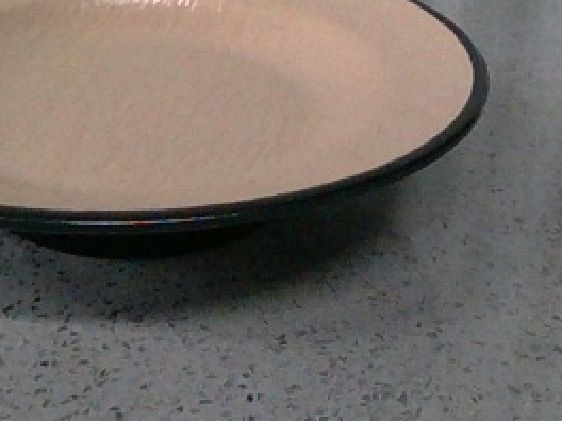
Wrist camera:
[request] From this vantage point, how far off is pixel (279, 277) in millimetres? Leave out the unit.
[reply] 247
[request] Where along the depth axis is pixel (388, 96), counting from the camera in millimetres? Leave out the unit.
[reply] 271
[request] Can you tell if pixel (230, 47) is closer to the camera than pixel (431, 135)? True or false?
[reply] False.
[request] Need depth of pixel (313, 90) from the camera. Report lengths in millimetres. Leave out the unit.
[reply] 303
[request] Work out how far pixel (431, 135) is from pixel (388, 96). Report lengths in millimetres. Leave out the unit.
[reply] 51
